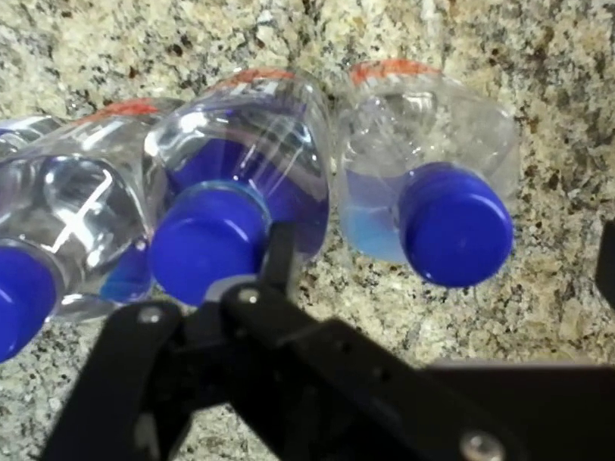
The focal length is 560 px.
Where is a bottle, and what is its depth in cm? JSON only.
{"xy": [63, 206], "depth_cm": 18.1}
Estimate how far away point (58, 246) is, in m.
0.172
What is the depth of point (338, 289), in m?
0.353
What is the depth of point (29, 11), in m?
0.294
